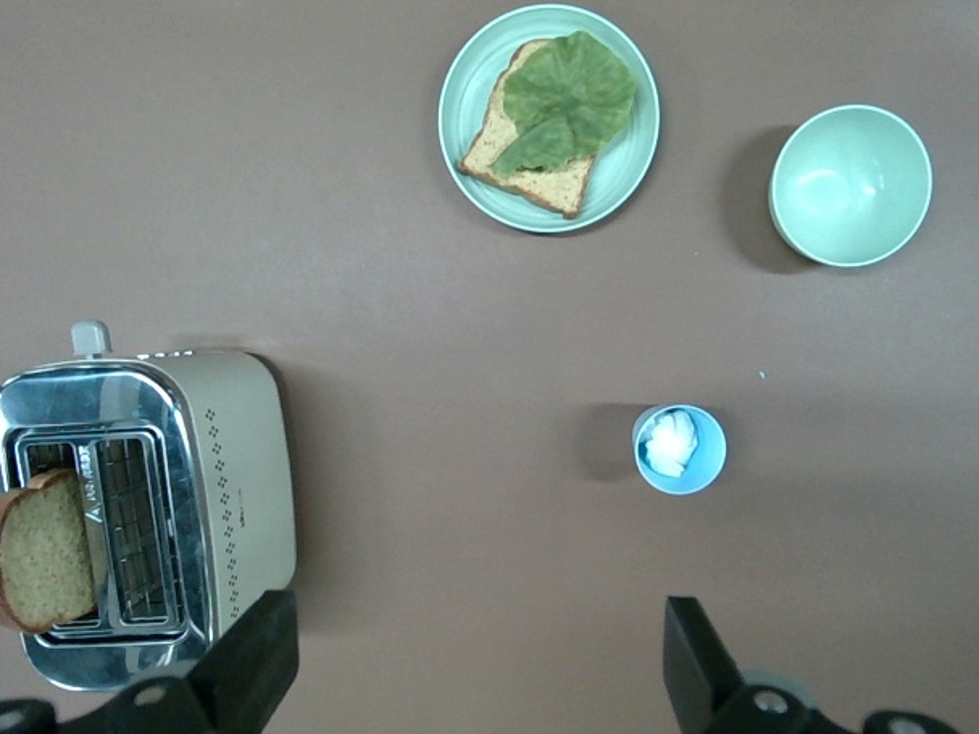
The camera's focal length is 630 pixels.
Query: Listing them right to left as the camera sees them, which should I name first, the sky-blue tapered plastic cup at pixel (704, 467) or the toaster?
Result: the sky-blue tapered plastic cup
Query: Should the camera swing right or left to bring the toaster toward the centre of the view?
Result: left
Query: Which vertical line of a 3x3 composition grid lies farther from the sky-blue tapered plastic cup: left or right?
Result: left
